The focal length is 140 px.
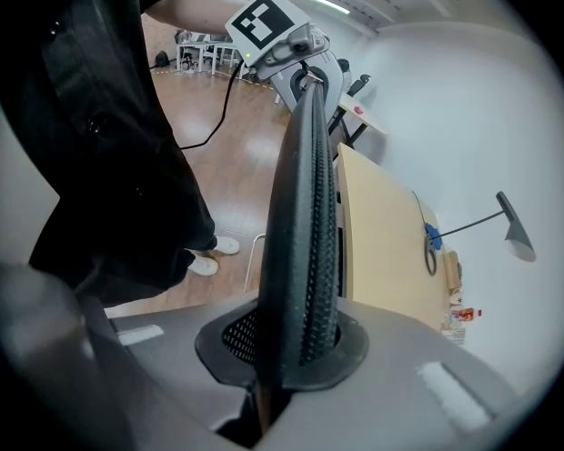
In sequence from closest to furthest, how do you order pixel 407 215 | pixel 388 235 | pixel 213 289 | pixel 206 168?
pixel 388 235 → pixel 407 215 → pixel 213 289 → pixel 206 168

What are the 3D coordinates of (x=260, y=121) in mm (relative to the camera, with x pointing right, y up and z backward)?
(-300, 1422, -1587)

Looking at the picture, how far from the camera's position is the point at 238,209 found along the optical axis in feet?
3.501

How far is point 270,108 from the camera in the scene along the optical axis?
1.806 meters

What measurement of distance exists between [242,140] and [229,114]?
2.015ft

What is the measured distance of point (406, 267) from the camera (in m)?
0.373

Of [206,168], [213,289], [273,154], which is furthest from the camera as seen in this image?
[273,154]

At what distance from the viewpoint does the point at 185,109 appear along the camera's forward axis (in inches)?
49.99

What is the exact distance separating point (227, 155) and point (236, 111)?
0.968 m

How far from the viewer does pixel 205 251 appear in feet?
2.923

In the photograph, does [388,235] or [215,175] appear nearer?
[388,235]

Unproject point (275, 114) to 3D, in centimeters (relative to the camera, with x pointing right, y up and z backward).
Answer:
(-11.6, 174.0, -177.8)

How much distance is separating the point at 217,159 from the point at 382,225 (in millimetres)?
1368

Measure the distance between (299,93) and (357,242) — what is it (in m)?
0.355

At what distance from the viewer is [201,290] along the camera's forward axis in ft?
2.594

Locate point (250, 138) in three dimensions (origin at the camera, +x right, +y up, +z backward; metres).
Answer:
(-0.365, 0.996, -1.394)

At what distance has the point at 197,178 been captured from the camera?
103.4 centimetres

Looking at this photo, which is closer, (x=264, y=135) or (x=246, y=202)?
(x=246, y=202)

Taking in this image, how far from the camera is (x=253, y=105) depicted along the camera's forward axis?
1697mm

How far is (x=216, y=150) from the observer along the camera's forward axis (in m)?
1.189

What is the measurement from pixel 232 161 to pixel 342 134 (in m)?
2.346

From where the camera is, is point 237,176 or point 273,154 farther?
point 273,154

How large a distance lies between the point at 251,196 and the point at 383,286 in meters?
1.077
